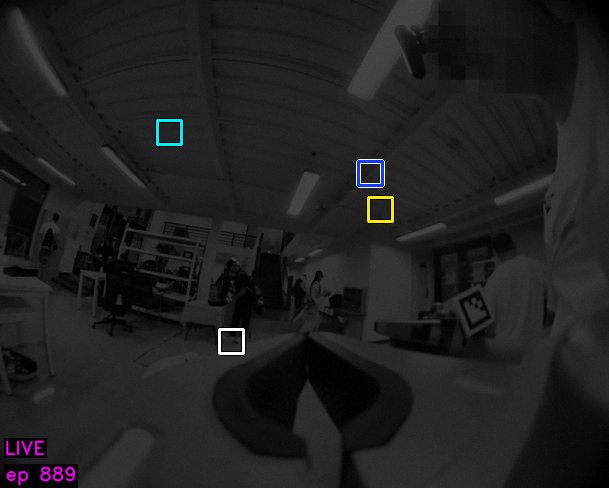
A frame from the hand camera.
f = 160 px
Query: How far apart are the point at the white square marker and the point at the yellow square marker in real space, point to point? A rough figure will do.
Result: I get 403 cm.
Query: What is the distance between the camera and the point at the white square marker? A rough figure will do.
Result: 265 cm.
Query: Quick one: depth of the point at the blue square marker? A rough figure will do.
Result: 207 cm.
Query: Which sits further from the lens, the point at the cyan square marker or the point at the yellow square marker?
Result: The point at the yellow square marker is further away.
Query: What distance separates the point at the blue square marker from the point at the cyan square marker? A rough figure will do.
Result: approx 284 cm
